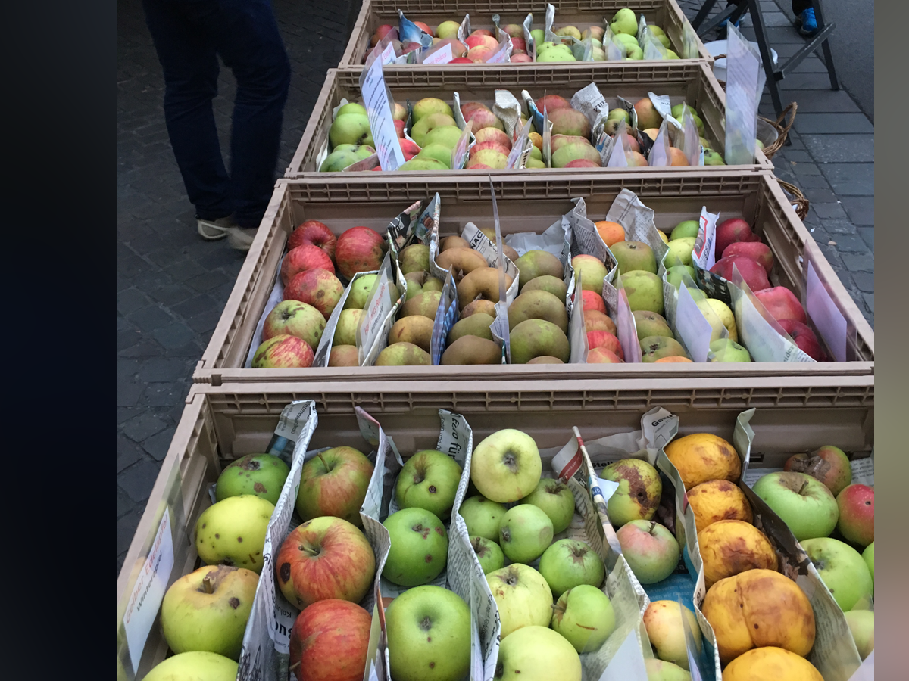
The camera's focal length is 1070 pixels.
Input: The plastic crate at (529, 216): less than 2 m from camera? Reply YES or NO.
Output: YES
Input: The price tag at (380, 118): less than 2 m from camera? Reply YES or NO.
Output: YES
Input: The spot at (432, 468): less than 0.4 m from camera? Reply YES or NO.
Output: NO
